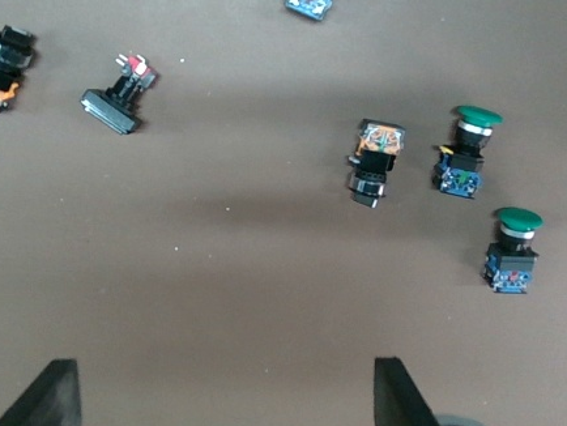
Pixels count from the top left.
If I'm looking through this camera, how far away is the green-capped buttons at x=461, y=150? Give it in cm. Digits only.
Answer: 45.4
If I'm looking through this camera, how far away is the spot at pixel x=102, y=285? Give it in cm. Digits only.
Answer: 51.5
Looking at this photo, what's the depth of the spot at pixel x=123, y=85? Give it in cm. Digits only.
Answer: 42.9
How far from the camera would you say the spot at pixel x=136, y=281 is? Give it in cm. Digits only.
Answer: 51.5
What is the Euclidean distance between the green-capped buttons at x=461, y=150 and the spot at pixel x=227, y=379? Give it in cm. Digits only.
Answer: 33.9
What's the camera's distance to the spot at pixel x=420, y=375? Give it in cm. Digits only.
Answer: 55.9
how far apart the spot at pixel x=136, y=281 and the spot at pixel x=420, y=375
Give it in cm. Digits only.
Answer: 31.8
